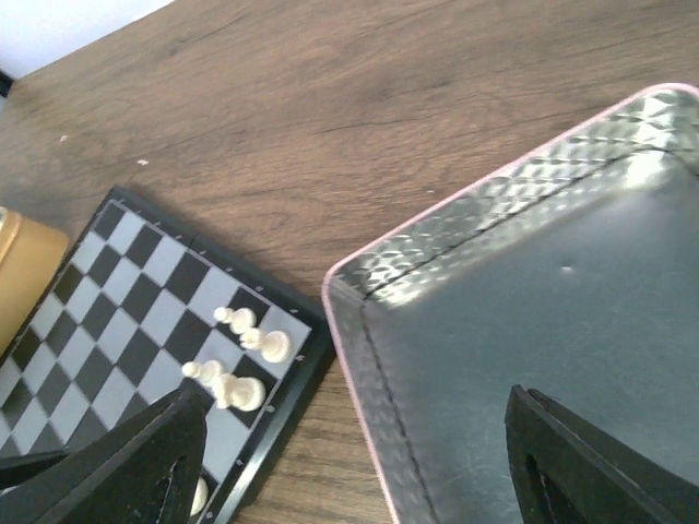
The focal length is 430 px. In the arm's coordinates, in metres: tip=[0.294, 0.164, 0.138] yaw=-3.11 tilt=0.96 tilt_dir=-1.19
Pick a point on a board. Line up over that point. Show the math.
Board: pixel (103, 346)
Spot straight below the gripper: (473, 439)
Error right in the picture ≈ -0.256 m
Error up in the picture ≈ 0.066 m
Picture right, in the arm's axes = (cos(yaw), sin(yaw)) = (cos(-3.11), sin(-3.11)) = (-1.000, -0.032)
Picture up, in the arm's axes = (-sin(yaw), cos(yaw)) = (0.032, -1.000)
Move = error right · picture right + error up · picture up = -0.256 · (-1.000, -0.032) + 0.066 · (0.032, -1.000) = (0.258, -0.058) m
Goal = tip + move = (0.294, 0.164) + (0.258, -0.058) = (0.552, 0.106) m
Distance to move = √(0.258² + (-0.058)²) = 0.264 m
Lined up already (within 0.02 m)? 0.264 ≥ 0.02, so no
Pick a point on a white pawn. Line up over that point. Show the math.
White pawn: pixel (275, 343)
Spot straight below the gripper: (473, 439)
Error right in the picture ≈ -0.096 m
Error up in the picture ≈ 0.050 m
Picture right, in the arm's axes = (cos(yaw), sin(yaw)) = (cos(-3.11), sin(-3.11)) = (-1.000, -0.032)
Picture up, in the arm's axes = (-sin(yaw), cos(yaw)) = (0.032, -1.000)
Move = error right · picture right + error up · picture up = -0.096 · (-1.000, -0.032) + 0.050 · (0.032, -1.000) = (0.098, -0.047) m
Goal = tip + move = (0.294, 0.164) + (0.098, -0.047) = (0.392, 0.117) m
Distance to move = √(0.098² + (-0.047)²) = 0.109 m
Lined up already (within 0.02 m)? 0.109 ≥ 0.02, so no
